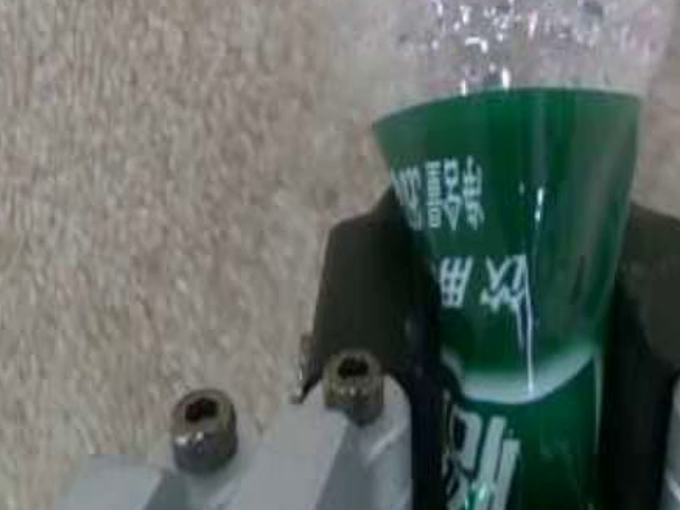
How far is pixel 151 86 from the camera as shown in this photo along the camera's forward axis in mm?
180

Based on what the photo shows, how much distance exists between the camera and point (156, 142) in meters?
0.181

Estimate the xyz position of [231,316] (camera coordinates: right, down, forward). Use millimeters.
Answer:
(-24, 11, 179)

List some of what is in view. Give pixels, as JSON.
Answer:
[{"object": "green-labelled clear plastic bottle", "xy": [514, 170]}]

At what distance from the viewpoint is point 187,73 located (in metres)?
0.177

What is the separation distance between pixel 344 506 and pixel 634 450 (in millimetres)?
40

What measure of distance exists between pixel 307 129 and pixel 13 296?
0.081 m

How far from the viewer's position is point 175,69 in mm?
178

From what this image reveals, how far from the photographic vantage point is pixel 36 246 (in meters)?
0.192

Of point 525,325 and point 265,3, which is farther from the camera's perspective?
point 265,3

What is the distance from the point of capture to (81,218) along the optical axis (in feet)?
0.616

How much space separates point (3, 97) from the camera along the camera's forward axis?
0.191 meters

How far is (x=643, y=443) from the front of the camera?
3.63 inches

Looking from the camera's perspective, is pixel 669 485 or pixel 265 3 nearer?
pixel 669 485

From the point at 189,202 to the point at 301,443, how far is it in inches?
4.30

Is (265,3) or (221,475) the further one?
(265,3)

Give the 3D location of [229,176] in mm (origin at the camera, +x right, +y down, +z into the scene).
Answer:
(-24, -13, 176)

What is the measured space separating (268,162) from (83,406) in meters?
0.065
